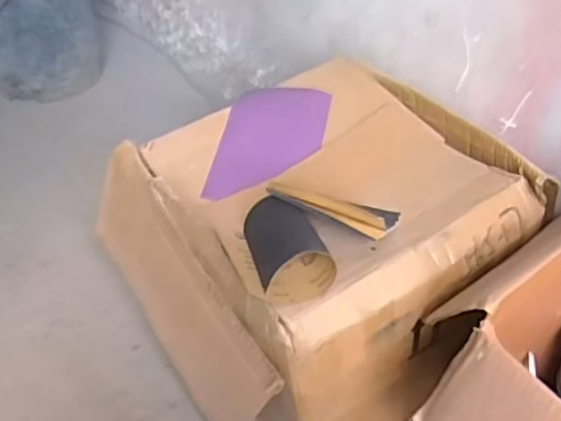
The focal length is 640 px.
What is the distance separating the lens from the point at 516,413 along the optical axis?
21.42 inches

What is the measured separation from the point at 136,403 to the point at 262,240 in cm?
37.4

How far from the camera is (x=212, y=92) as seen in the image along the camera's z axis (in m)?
1.602

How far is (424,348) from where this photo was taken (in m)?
0.773

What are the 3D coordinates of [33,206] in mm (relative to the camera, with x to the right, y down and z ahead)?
(-497, -8, 1282)

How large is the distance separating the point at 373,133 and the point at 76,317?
58.1 centimetres

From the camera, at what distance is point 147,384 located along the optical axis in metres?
0.954

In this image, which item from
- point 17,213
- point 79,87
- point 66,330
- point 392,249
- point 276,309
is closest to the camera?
point 276,309

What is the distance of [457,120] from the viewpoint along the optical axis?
86.4 cm

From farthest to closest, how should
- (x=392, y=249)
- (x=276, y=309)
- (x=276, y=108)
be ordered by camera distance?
(x=276, y=108), (x=392, y=249), (x=276, y=309)

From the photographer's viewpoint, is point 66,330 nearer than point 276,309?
No

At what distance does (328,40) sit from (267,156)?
1.194ft

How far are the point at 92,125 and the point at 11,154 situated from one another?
0.636 ft

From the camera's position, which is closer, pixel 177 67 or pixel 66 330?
pixel 66 330

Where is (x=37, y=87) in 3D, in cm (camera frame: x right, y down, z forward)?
(-59.2, -29.8, 154.9)

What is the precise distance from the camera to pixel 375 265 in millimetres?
686

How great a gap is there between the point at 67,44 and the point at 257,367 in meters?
1.130

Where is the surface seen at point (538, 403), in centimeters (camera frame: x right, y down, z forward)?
(21.3, 15.9, 53.1)

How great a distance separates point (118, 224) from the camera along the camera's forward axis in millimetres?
900

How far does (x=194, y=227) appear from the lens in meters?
0.736

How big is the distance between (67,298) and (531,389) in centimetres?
80.8

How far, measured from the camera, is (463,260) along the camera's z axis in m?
0.719

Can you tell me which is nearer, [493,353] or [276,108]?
[493,353]
